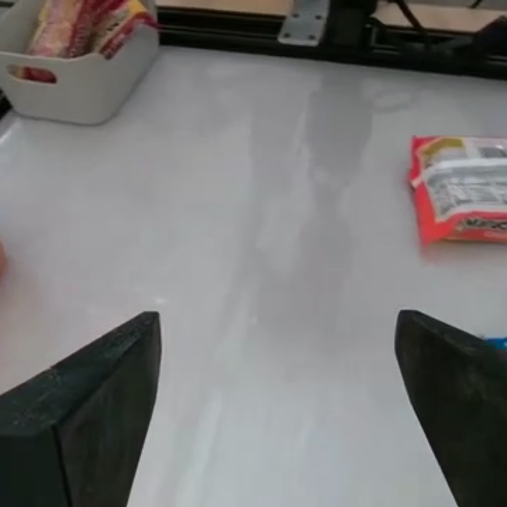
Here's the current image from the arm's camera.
The lateral and vertical move bringing the gripper in line with the white bin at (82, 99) is 17.3 cm to the left and 4.9 cm up.
The distance separating the packet at (497, 188) from the fingertips is 33.2 cm.
The forward offset of the white bin from the gripper's fingertips along the approach axis is 39.4 cm.
